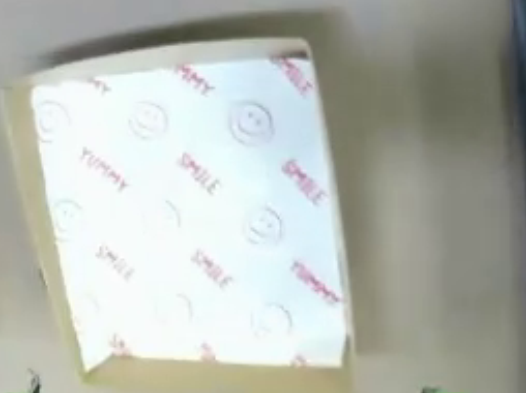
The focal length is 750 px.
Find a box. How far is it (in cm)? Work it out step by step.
Location: (177, 174)
Edges: (157, 47), (203, 392)
Apparent size = √((203 − 157)² + (392 − 47)²) = 348 px
True size ≈ 15.4 cm
Distance = focal length × true size / apparent size = 750 × 15.4 / 348 = 33.2 cm
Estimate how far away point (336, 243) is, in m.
0.295
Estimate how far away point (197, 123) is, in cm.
29.9
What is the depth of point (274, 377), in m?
0.321
